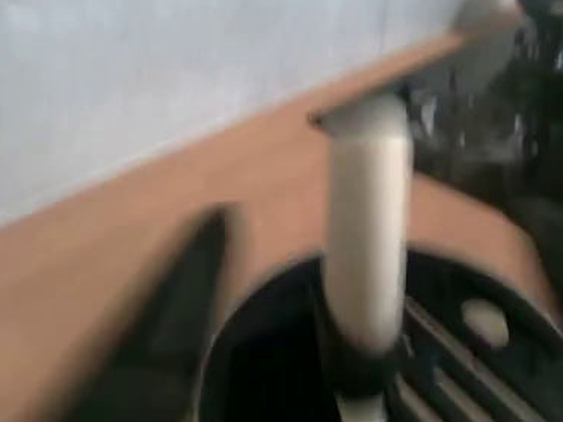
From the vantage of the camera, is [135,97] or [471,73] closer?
[135,97]

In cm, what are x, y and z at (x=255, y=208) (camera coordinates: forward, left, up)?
(52.5, 2.6, 0.2)

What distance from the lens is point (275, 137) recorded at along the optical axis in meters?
0.620

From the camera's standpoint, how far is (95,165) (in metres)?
0.570

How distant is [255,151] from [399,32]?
1.190 feet

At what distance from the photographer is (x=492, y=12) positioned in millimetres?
950

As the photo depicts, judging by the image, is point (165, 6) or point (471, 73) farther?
point (471, 73)

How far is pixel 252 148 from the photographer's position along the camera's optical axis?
0.603 meters

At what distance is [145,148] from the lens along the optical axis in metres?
0.590

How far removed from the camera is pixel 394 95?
0.693m

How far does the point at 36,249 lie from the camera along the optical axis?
0.500m

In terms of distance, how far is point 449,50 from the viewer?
0.808m

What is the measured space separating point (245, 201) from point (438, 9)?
1.776ft

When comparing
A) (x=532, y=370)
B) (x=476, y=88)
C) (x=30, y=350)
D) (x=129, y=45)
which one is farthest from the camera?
(x=476, y=88)

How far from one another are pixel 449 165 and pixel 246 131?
0.251 meters

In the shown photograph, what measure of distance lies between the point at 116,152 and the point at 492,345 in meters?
0.498

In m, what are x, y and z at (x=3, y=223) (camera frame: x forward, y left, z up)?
(0.528, 0.275, -0.014)
